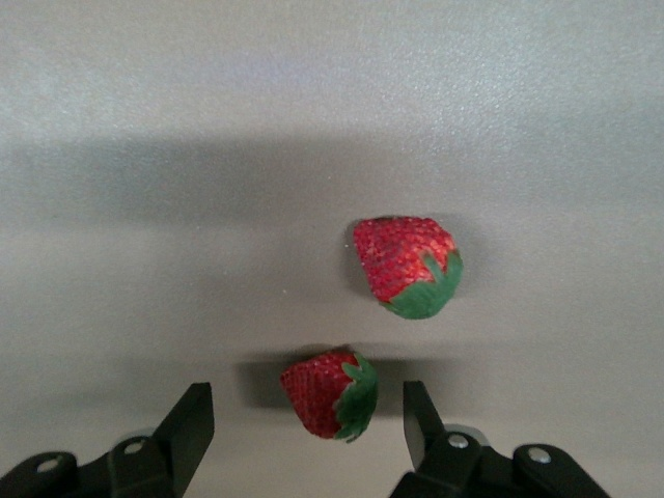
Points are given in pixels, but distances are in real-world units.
Euclidean the spot at (570, 117)–the spot at (573, 130): 0.4 centimetres
depth at the strawberry near (332, 392): 13.6 centimetres
the spot at (156, 425) distance from lens: 17.0 centimetres
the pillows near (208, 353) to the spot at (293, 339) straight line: not in view
